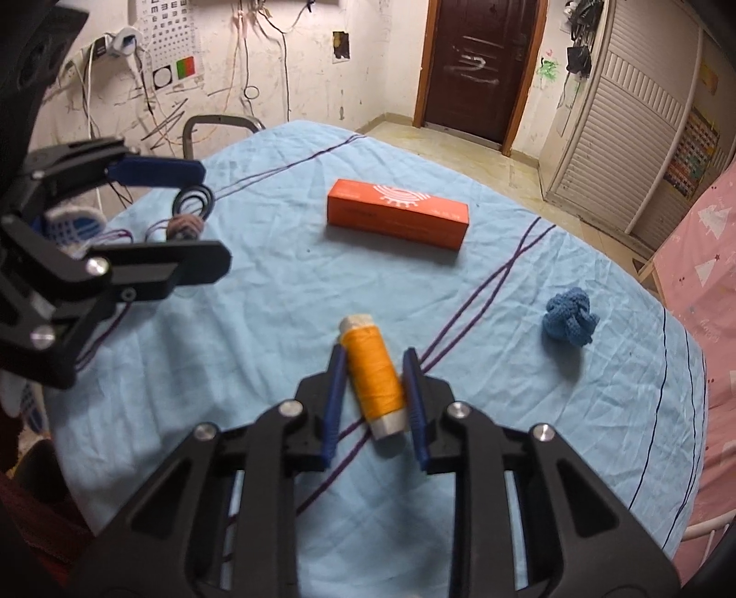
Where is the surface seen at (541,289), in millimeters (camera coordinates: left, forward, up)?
(-112, 165, 1)

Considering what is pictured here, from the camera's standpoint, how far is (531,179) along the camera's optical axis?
1.83 m

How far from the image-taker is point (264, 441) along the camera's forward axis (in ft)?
0.20

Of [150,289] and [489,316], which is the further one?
[489,316]

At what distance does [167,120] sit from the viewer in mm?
606

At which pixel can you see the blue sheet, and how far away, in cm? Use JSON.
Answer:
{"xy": [275, 299], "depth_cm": 14.7}

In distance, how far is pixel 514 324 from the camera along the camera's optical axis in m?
0.15

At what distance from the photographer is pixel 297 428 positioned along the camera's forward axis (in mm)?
72

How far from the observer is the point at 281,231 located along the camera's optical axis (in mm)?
180

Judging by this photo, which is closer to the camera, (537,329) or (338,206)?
(537,329)

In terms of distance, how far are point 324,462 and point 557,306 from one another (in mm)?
140

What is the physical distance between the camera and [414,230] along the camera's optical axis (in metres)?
0.17

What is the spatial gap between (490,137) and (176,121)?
7.625ft

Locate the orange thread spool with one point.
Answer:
[374, 373]

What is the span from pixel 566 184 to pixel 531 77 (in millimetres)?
926

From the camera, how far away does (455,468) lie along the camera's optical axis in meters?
0.07

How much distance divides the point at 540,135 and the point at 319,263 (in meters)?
2.49

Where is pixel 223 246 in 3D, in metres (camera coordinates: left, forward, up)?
(0.052, 0.088, 0.015)

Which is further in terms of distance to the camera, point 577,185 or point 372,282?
point 577,185
